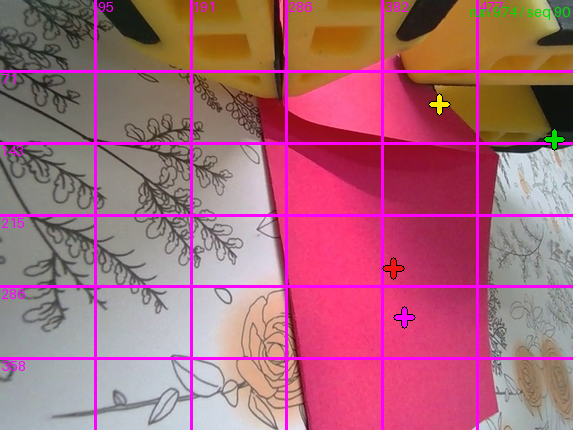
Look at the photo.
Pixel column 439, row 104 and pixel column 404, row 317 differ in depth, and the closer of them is pixel column 404, row 317.
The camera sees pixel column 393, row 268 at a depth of 0.108 m.
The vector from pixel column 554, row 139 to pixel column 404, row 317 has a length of 0.105 m.
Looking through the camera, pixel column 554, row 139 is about 0.143 m away.
